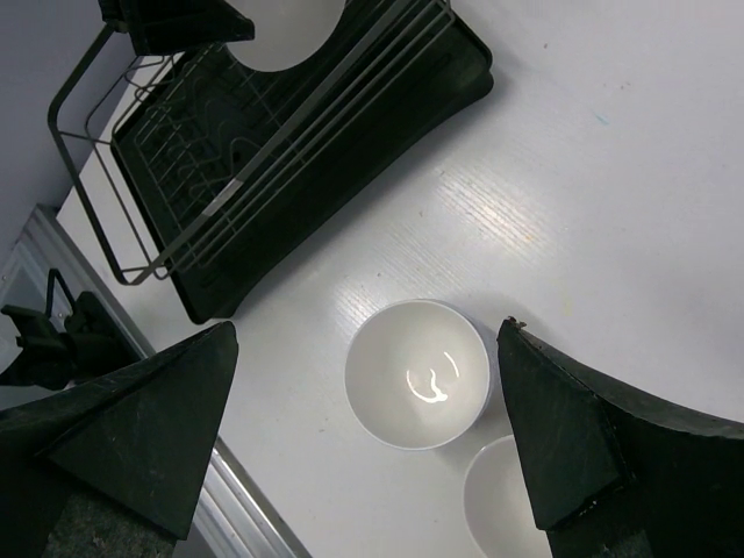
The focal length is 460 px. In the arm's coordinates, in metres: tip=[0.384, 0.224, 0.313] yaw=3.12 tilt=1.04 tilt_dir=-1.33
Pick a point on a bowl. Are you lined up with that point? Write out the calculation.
Bowl: at (416, 360)
Where the gripper would land if it went straight down: (511, 329)
Offset right in the picture: about -0.086 m
Offset up in the picture: about -0.030 m
Picture right, in the arm's axes = (cos(yaw), sin(yaw)) = (cos(3.12), sin(3.12)) = (-1.000, 0.022)
Picture up, in the arm's axes = (-sin(yaw), cos(yaw)) = (-0.022, -1.000)
Move = offset right * picture right + offset up * picture up = -0.086 * (-1.000, 0.022) + (-0.030) * (-0.022, -1.000) = (0.087, 0.028) m
Target = tip + move = (0.384, 0.224) + (0.087, 0.028) = (0.471, 0.252) m
Distance to move = sqrt(0.087^2 + 0.028^2) = 0.091 m
Lined up (within 0.02 m)? 0.091 >= 0.02, so no
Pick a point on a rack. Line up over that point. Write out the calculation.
Rack: at (217, 134)
Where the gripper would land if it went straight down: (511, 329)
Offset right in the picture: about -0.308 m
Offset up in the picture: about 0.218 m
Picture right, in the arm's axes = (cos(yaw), sin(yaw)) = (cos(3.12), sin(3.12)) = (-1.000, 0.022)
Picture up, in the arm's axes = (-sin(yaw), cos(yaw)) = (-0.022, -1.000)
Move = offset right * picture right + offset up * picture up = -0.308 * (-1.000, 0.022) + 0.218 * (-0.022, -1.000) = (0.303, -0.225) m
Target = tip + move = (0.384, 0.224) + (0.303, -0.225) = (0.687, -0.001) m
Distance to move = sqrt(0.303^2 + (-0.225)^2) = 0.377 m
Lined up to begin with (within 0.02 m)? 0.377 >= 0.02, so no
